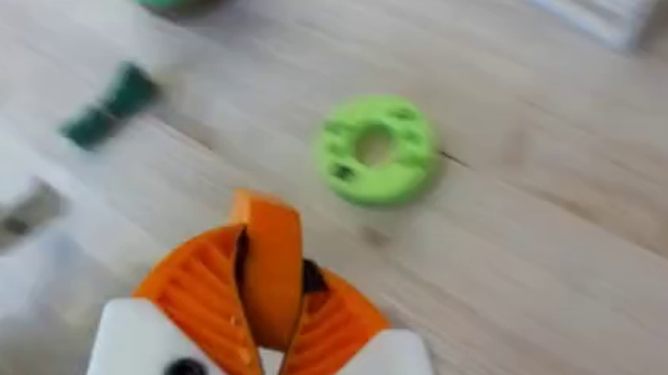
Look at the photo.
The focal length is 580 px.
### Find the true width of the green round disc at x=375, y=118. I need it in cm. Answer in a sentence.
A grasp on the green round disc at x=375, y=118 requires a jaw opening of about 9.1 cm.

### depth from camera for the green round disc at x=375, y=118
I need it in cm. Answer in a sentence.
From the lens, the green round disc at x=375, y=118 is about 45.0 cm away.

